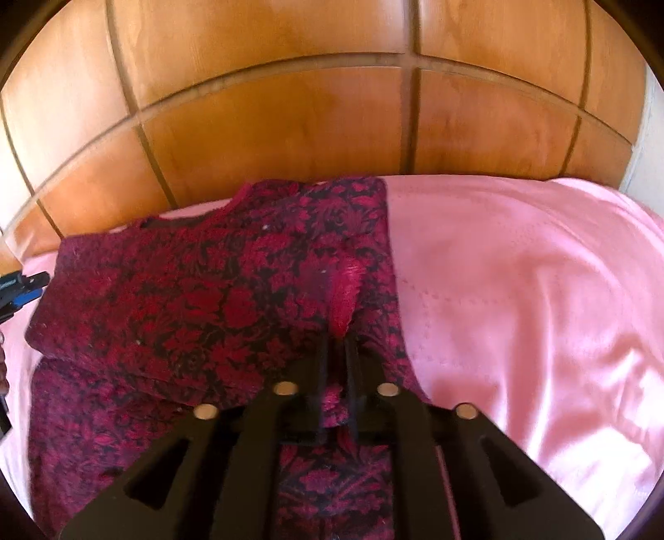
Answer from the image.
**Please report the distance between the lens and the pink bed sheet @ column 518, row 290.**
Somewhere near 17.1 centimetres.

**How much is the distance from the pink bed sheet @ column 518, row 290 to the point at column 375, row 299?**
I get 13.2 centimetres.

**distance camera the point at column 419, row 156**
Estimated at 34.1 centimetres.

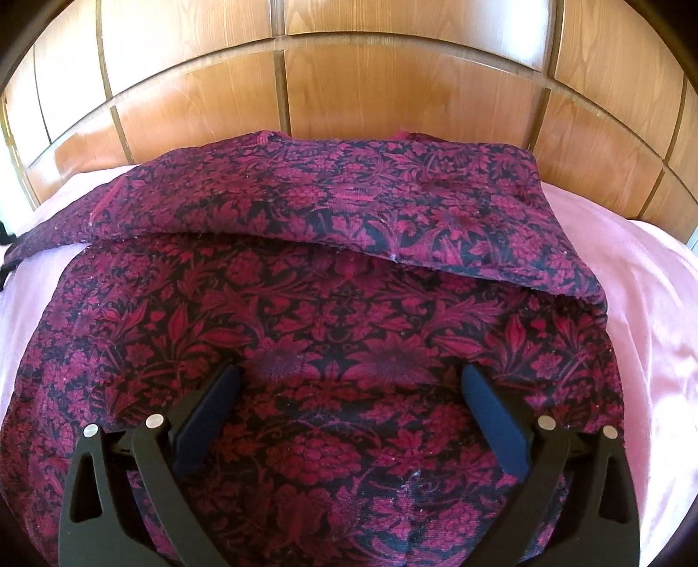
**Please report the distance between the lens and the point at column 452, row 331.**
Somewhere near 11.4 centimetres.

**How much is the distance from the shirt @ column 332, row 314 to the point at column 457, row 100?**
I get 36.1 centimetres.

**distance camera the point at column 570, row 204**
Estimated at 25.0 centimetres.

